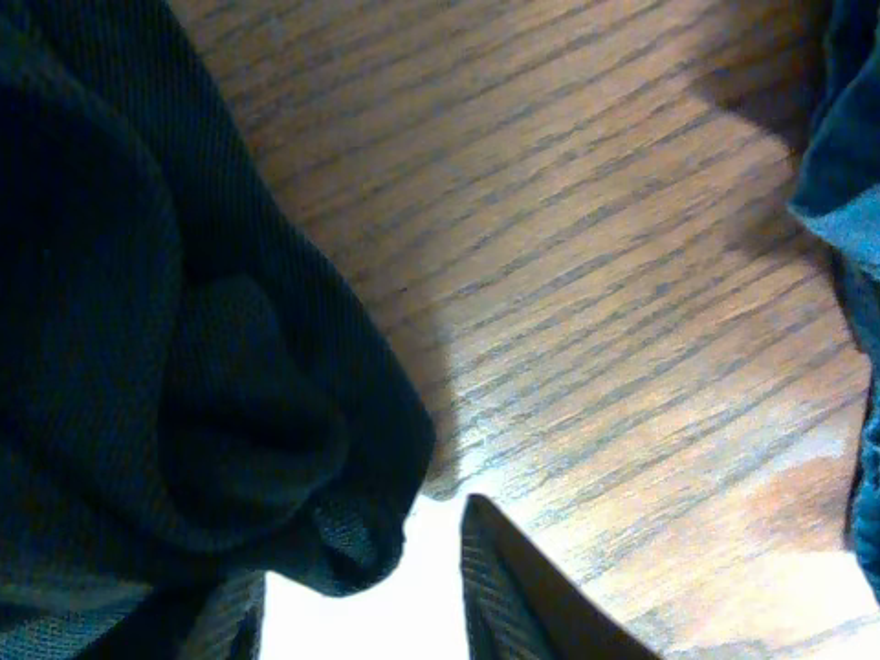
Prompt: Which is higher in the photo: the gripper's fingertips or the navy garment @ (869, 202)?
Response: The navy garment @ (869, 202).

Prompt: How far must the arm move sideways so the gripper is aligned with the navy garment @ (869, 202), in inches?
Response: 2.3 in right.

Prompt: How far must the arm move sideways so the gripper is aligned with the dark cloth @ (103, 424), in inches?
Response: 1.2 in left.

